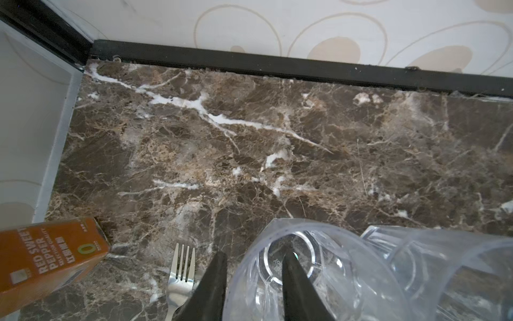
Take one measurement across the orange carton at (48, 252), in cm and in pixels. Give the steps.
Real size ~ 5.1 cm
Edge pixels: (43, 222), (56, 290)
Size in the image = sqrt((56 - 43)**2 + (290 - 222)**2) = 69 px
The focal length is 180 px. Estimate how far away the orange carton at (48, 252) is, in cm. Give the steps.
Depth = focal length * real size / size in the image = 180 * 5.1 / 69 = 13.3 cm
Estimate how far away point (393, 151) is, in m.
0.174
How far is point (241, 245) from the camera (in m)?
0.170
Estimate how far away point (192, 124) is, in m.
0.189
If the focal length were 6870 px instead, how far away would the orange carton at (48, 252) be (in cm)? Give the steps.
Depth = focal length * real size / size in the image = 6870 * 5.1 / 69 = 507.8 cm
